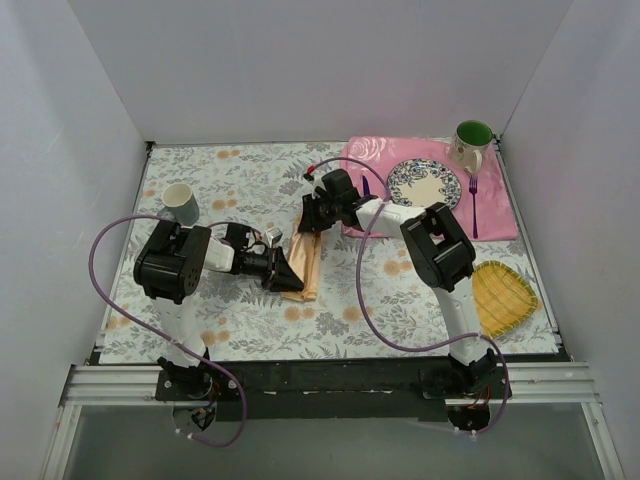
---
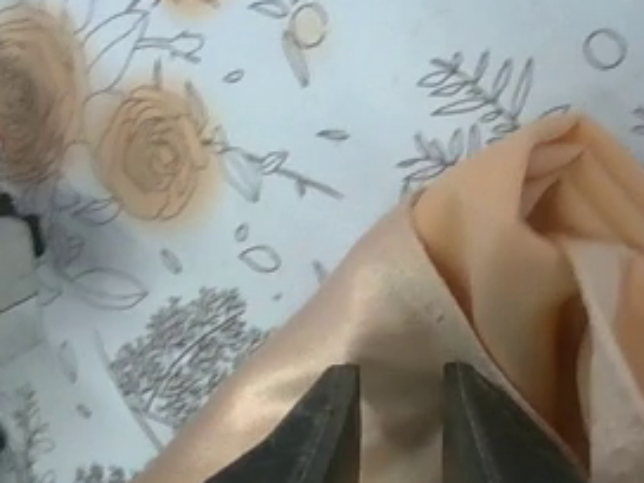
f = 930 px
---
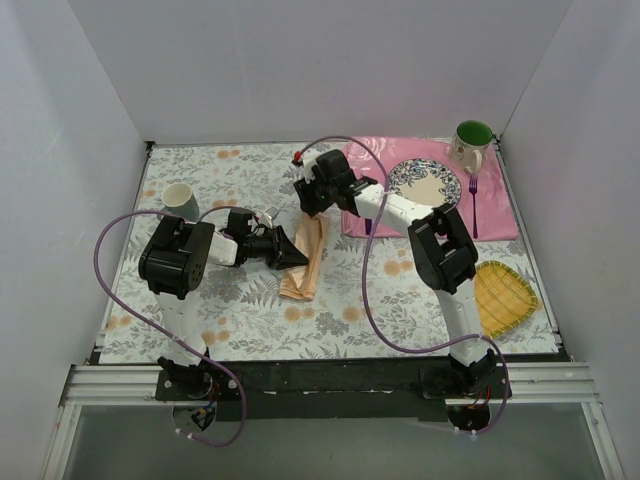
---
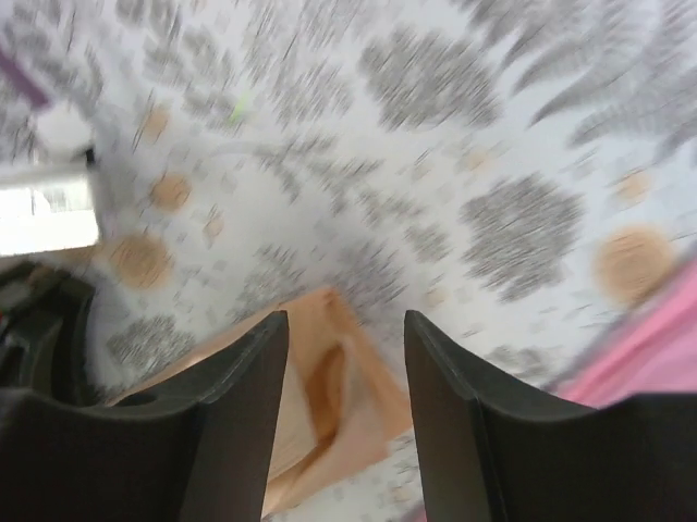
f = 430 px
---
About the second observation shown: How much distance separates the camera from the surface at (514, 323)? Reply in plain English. 12.9 centimetres, roughly.
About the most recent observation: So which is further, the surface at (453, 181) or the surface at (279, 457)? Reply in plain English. The surface at (453, 181) is deeper.
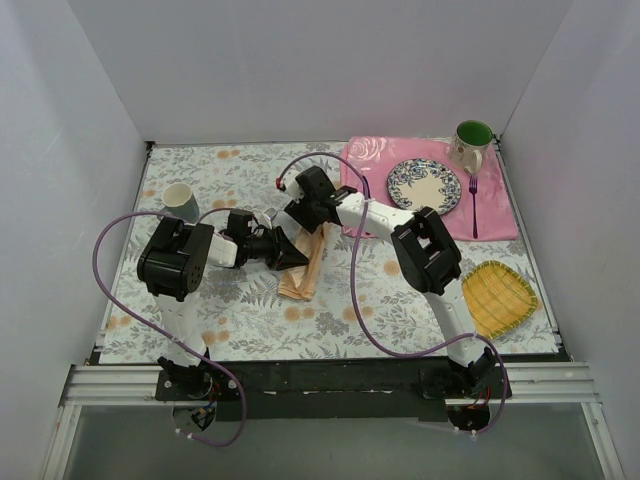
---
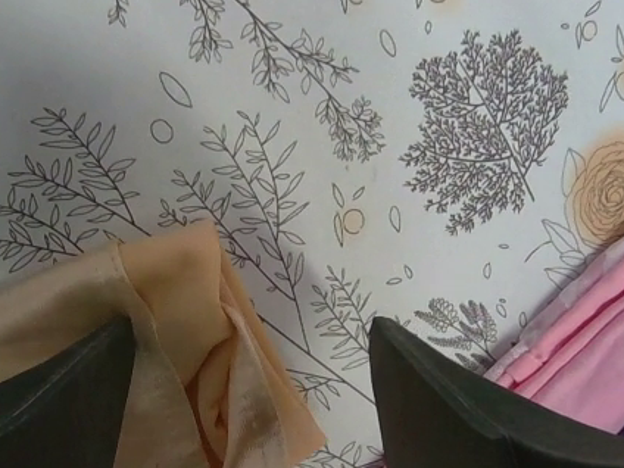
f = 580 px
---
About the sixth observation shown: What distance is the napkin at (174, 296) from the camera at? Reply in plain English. The camera is 13.8 centimetres from the napkin at (174, 296).
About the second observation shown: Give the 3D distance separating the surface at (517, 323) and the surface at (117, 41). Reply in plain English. Estimated: 11.0 centimetres.
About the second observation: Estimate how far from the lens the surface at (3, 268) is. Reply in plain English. Roughly 16.8 centimetres from the viewpoint.
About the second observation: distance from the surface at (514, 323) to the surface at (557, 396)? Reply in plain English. Approximately 1.3 centimetres.
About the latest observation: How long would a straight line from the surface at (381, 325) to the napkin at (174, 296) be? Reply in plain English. About 5.0 centimetres.
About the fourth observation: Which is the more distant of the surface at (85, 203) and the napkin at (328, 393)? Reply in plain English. It would be the napkin at (328, 393).
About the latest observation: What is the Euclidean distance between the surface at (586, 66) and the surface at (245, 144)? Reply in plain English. approx 11.8 centimetres
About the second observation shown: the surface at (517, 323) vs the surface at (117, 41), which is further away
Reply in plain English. It's the surface at (117, 41).
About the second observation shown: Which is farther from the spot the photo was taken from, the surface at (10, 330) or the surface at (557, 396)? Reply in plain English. The surface at (10, 330) is the farther one.
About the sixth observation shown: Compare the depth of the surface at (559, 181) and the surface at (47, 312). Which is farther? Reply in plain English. The surface at (559, 181), by depth.
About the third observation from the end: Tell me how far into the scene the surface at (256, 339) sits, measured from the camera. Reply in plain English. Approximately 11.2 centimetres.
